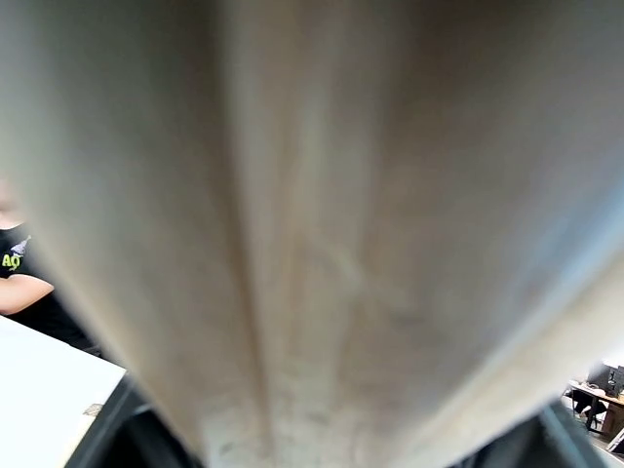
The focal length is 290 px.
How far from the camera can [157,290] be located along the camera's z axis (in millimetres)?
53

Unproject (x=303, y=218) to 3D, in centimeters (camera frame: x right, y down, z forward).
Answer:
(-0.4, -0.7, 5.6)

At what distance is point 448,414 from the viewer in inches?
1.90

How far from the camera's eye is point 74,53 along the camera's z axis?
63mm

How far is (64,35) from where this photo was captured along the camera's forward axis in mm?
64

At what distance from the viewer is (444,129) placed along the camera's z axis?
5.6 centimetres

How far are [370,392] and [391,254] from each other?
0.077 ft

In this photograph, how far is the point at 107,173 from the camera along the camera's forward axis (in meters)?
0.061

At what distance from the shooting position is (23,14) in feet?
0.218

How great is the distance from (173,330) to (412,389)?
0.040 metres

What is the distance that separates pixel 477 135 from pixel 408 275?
0.030 m

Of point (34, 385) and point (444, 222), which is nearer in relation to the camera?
point (444, 222)

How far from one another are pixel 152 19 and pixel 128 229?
3.9cm

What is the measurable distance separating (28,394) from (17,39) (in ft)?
2.340

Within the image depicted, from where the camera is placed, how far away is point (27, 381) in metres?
0.555

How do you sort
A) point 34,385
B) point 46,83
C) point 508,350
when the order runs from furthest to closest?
point 34,385 > point 46,83 > point 508,350

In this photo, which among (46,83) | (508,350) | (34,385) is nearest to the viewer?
(508,350)

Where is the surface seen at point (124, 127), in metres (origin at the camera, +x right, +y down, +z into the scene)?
(-0.040, -0.025, 0.060)

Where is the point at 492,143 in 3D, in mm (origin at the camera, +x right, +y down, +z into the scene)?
(32, -21, 56)

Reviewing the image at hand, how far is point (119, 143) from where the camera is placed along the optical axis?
0.197 feet

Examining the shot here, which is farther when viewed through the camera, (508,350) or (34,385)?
(34,385)
